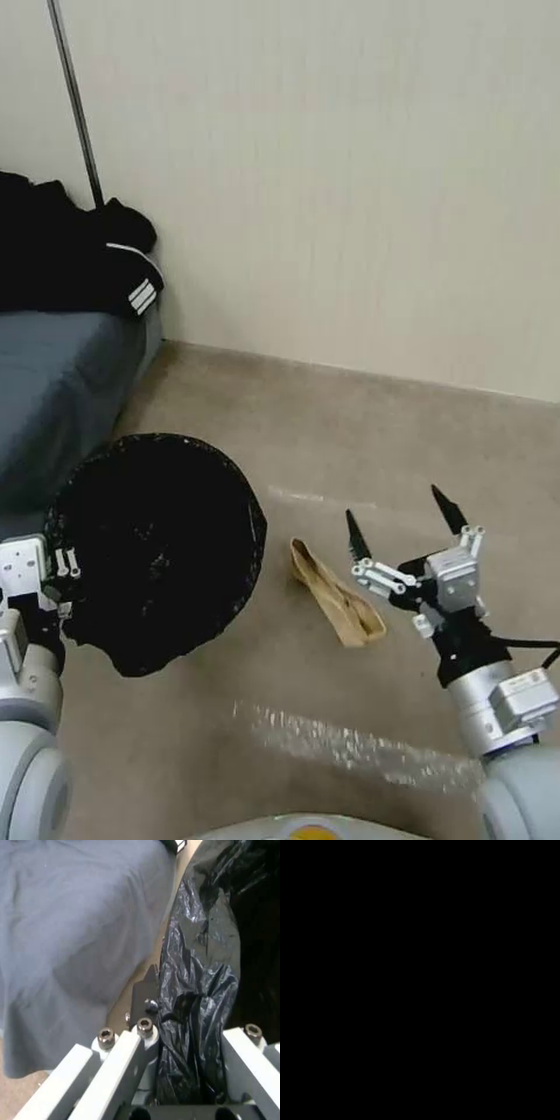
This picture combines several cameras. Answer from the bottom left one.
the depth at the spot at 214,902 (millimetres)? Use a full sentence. The camera sees the spot at 214,902 at a depth of 126 mm.
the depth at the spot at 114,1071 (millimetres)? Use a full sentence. The camera sees the spot at 114,1071 at a depth of 77 mm.
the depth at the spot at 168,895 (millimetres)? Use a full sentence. The camera sees the spot at 168,895 at a depth of 660 mm.
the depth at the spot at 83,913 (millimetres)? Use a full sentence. The camera sees the spot at 83,913 at a depth of 342 mm.
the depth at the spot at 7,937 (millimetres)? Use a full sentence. The camera sees the spot at 7,937 at a depth of 294 mm.
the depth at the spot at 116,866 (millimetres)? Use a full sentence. The camera sees the spot at 116,866 at a depth of 451 mm.
